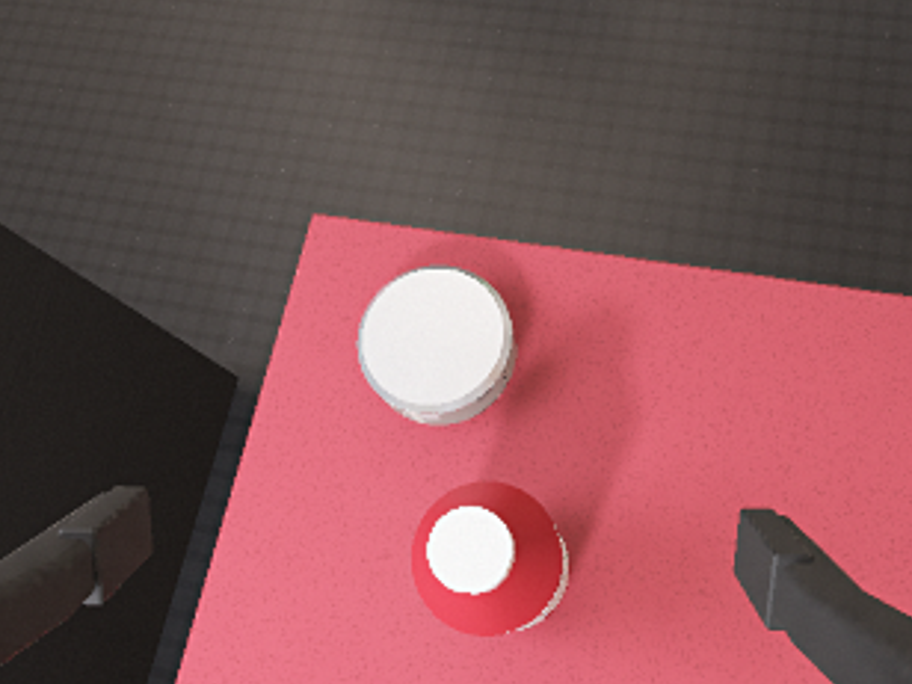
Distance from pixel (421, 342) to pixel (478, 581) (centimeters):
17.4
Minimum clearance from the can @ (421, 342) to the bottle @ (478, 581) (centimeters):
5.2
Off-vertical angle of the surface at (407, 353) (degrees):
90
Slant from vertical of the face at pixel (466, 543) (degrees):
90
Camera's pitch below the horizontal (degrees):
69
